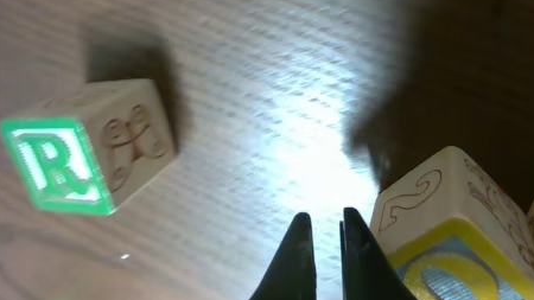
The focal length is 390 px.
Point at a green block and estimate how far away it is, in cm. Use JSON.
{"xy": [48, 142], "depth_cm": 10.1}
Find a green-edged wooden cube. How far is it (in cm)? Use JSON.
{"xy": [89, 140], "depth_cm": 9.8}
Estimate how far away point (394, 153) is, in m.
0.107
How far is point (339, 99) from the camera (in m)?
0.106
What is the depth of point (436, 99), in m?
0.099
